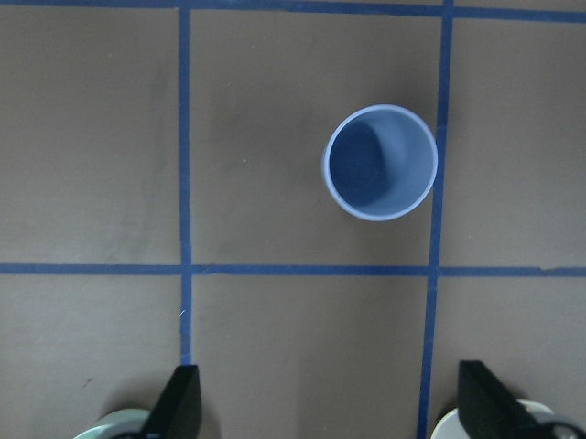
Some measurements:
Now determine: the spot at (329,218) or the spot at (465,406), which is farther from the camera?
The spot at (329,218)
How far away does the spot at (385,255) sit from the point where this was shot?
~40.8 cm
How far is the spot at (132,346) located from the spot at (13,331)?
~11.2 cm
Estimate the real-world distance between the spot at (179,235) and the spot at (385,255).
~19.5 cm
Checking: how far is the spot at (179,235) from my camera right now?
~39.7 cm
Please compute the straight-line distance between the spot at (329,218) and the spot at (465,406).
~27.0 cm
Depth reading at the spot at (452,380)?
~42.7 cm
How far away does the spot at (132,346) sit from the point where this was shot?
~40.8 cm
